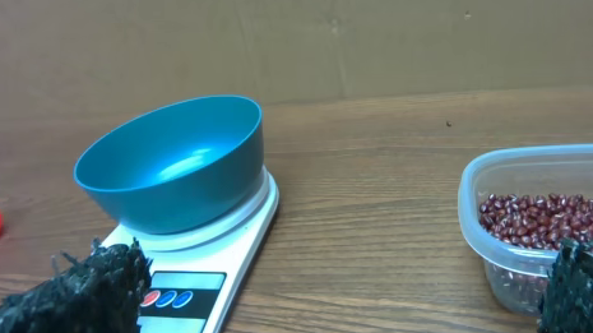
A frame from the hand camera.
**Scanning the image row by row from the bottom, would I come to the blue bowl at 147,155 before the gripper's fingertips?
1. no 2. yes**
1. no

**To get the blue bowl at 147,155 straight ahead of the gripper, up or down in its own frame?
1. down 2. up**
1. down

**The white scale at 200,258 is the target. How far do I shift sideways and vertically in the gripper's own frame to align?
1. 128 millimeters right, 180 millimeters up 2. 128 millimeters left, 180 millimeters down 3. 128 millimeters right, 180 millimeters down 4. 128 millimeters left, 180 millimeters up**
2. 128 millimeters left, 180 millimeters down

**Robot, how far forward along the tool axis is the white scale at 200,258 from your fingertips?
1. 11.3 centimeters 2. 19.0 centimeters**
2. 19.0 centimeters

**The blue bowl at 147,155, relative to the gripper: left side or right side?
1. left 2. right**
1. left

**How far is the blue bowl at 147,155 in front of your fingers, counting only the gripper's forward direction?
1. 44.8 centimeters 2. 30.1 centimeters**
2. 30.1 centimeters

